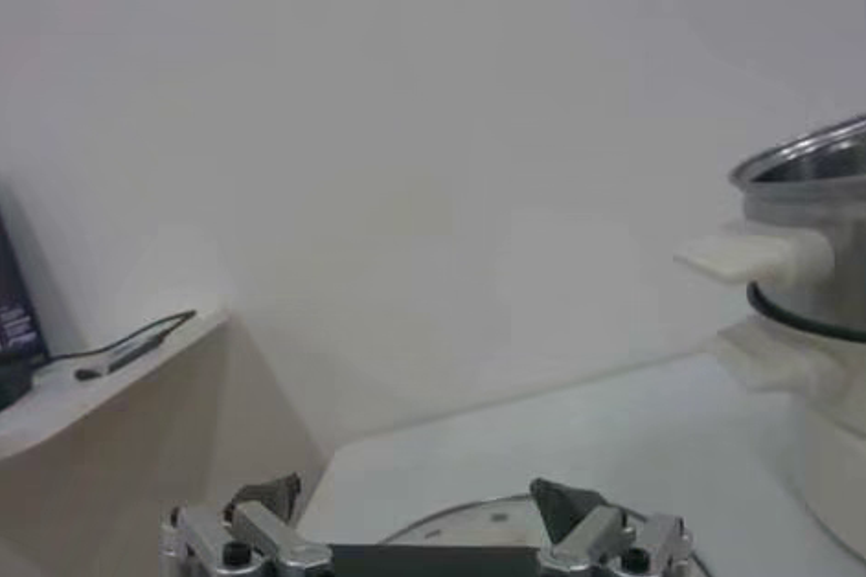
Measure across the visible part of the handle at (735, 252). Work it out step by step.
Actual size ≈ 7.9 cm
Edges: (681, 250), (833, 256)
Apparent size = √((833 − 681)² + (256 − 250)²) = 152 px
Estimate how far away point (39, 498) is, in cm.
85.6
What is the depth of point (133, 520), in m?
0.840
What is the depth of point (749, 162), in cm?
38.9
